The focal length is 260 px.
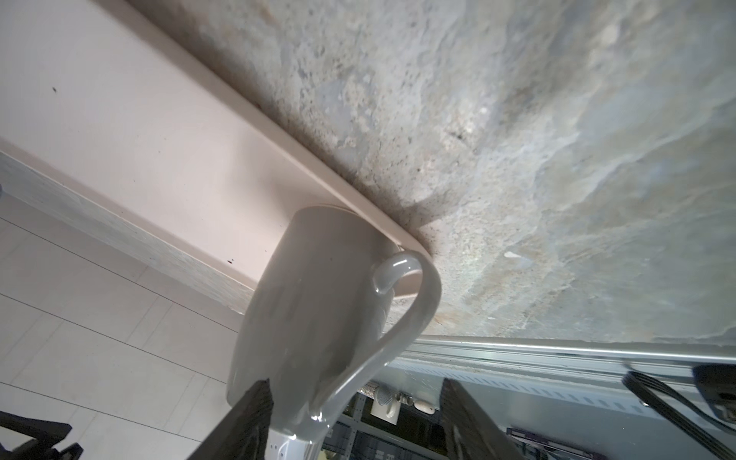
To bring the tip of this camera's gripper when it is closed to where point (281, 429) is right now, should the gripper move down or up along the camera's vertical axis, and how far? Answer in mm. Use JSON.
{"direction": "down", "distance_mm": 22}

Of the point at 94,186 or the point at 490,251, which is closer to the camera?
the point at 490,251

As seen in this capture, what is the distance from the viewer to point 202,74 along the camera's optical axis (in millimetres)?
94

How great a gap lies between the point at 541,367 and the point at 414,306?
0.205m

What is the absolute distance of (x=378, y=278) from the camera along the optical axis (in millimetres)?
130

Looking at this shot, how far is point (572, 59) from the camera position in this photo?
0.064m

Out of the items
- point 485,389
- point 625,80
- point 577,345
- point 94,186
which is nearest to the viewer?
point 625,80

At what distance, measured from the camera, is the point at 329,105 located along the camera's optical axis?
99 millimetres

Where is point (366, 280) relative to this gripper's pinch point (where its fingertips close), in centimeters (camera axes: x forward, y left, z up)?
(3.5, -0.7, 3.5)

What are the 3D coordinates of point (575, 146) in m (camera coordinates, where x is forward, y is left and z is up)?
(0.080, -0.068, 0.029)

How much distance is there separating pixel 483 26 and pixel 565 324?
172 millimetres

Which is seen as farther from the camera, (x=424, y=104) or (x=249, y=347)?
(x=249, y=347)

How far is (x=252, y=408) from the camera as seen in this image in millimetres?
76

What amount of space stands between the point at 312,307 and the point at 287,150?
0.213 ft

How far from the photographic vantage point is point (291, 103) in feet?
0.341

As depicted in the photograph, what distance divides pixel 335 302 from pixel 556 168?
9.8cm

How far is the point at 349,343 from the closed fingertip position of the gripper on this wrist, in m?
0.026

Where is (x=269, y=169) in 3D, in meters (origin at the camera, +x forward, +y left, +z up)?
(0.139, 0.046, 0.039)

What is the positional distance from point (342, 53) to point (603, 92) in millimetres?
73

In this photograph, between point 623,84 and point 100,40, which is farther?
point 100,40

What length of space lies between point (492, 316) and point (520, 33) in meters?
0.171

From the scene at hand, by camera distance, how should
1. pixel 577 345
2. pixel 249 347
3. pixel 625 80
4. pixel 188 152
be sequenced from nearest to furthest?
1. pixel 625 80
2. pixel 249 347
3. pixel 188 152
4. pixel 577 345

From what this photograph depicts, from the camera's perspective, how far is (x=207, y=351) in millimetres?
714

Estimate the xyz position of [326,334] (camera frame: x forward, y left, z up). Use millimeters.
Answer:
(117, 13, -36)

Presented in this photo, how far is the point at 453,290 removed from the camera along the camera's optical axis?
18.0cm

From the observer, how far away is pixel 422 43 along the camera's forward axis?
0.239 feet

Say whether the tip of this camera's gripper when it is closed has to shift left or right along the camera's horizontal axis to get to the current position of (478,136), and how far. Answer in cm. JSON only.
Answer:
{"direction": "right", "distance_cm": 4.3}
